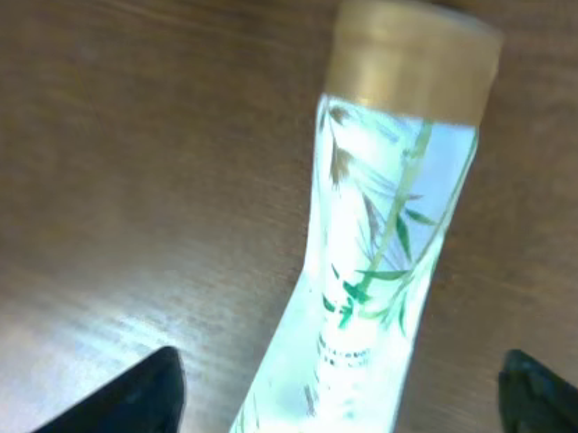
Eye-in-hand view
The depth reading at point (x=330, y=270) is 4.9 inches.
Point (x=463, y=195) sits 5.9 inches from the camera.
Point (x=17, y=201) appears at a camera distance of 9.9 inches.
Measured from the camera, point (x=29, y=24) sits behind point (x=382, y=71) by 4.7 inches.
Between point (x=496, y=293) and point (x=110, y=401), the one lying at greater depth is point (x=496, y=293).
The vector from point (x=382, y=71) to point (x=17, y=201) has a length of 8.6 inches.
